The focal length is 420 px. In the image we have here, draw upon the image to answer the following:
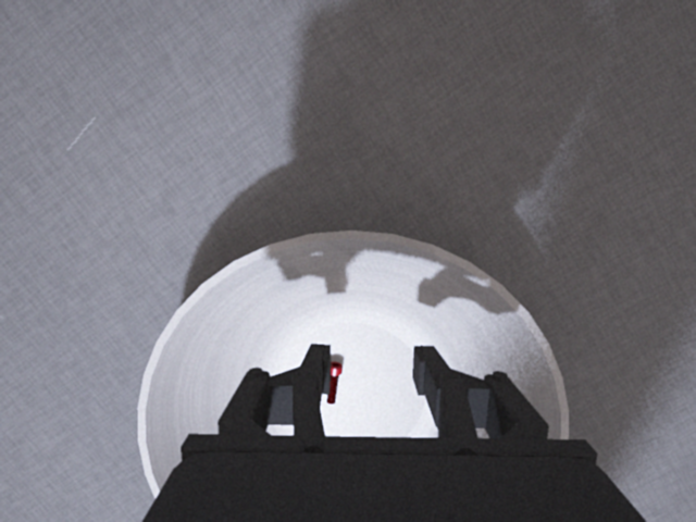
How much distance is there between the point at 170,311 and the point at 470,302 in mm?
142

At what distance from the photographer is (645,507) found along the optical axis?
0.735 feet

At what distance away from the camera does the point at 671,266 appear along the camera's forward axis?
19.8 centimetres

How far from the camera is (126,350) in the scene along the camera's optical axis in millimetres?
212

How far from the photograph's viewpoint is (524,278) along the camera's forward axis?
20.1 centimetres

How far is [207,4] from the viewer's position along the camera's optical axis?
17.9 centimetres

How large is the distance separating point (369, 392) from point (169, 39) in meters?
0.19

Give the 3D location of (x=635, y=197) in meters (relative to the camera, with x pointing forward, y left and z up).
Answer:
(0.192, -0.131, 0.029)

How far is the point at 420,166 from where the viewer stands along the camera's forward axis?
0.19 meters

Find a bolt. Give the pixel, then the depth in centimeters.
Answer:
(335, 376), 20.2 centimeters

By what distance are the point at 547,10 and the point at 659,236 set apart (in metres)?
0.11

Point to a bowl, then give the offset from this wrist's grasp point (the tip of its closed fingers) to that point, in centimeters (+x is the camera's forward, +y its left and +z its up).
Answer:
(362, 326), offset (4.0, 0.2, 0.7)

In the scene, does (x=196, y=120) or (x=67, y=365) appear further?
(x=67, y=365)

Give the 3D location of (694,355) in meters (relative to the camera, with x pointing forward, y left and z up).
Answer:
(0.207, -0.170, -0.046)

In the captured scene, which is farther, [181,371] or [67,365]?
[67,365]

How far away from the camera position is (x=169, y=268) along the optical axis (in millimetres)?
203

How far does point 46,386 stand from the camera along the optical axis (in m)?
0.22

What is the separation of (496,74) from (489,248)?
0.252 ft
